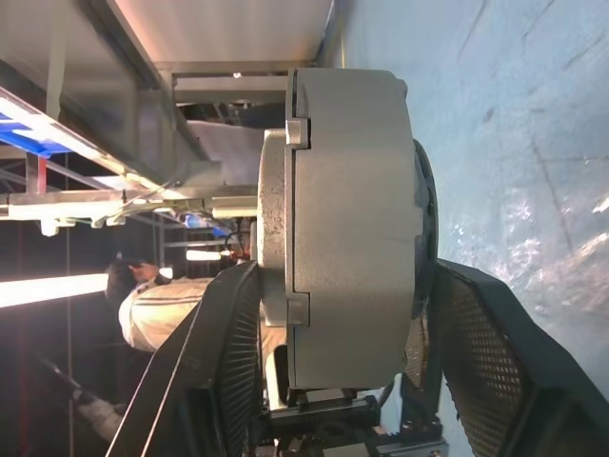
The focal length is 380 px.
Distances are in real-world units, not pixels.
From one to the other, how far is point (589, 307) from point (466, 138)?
135 mm

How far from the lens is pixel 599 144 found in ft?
0.493

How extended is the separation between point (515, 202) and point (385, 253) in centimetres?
16.1

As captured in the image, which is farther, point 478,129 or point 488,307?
point 478,129

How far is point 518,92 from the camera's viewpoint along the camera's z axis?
7.84 inches

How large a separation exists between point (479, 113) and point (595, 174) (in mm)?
99

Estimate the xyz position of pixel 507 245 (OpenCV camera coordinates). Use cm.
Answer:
(11.9, 0.9, 21.4)

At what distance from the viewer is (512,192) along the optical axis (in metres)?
0.208

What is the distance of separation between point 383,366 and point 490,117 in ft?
0.636

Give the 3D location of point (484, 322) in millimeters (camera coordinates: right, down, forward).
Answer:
(35, 17, 70)

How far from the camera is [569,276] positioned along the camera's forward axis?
169 mm

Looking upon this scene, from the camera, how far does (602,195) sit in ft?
0.493

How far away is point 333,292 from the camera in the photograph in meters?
0.083

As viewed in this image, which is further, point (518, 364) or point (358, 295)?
point (358, 295)

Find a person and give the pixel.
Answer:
(157, 305)

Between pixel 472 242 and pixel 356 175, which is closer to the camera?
pixel 356 175

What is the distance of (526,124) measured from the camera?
0.193 meters

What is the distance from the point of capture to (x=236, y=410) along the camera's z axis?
0.069 meters
